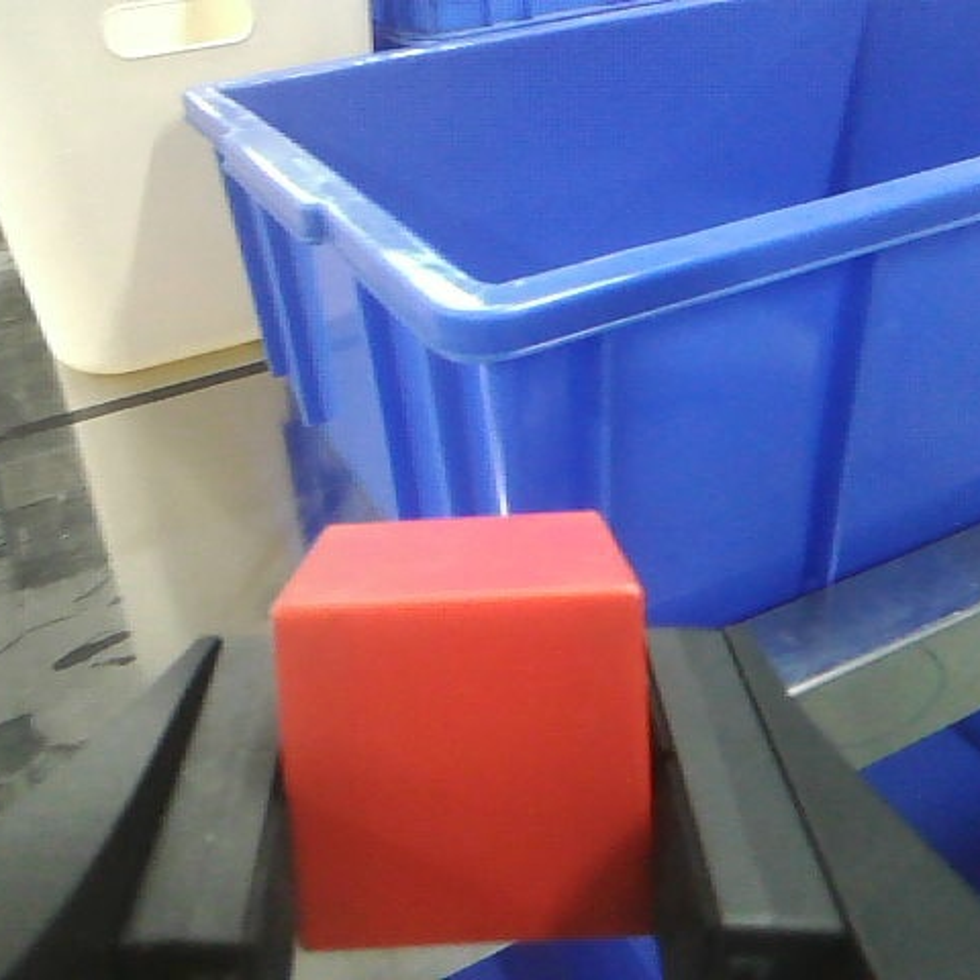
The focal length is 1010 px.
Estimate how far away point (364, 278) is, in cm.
31.5
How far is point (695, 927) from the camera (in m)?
0.077
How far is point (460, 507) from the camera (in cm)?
33.1
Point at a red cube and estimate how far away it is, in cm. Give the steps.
Position in the image: (466, 719)
Endpoints: (283, 740), (648, 721)
Apparent size = √((648 − 283)² + (740 − 721)²) = 365 px
True size ≈ 3.3 cm
Depth = focal length × true size / apparent size = 1010 × 3.3 / 365 = 9.1 cm
